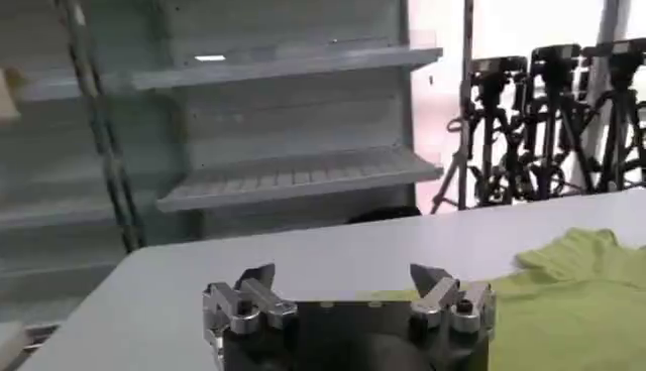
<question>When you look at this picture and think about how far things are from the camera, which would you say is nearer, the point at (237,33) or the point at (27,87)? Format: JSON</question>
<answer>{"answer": "point at (27,87)"}</answer>
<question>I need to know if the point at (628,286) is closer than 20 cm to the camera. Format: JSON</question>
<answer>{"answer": false}</answer>
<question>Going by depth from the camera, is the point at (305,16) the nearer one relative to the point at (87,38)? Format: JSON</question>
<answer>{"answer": false}</answer>
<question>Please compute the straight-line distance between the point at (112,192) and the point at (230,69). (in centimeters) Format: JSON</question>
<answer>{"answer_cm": 46.0}</answer>
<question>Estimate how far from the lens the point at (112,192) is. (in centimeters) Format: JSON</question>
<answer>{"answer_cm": 88.2}</answer>
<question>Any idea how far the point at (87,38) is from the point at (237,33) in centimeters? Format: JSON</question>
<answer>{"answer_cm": 57.8}</answer>
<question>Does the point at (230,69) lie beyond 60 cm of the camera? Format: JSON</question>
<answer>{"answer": true}</answer>
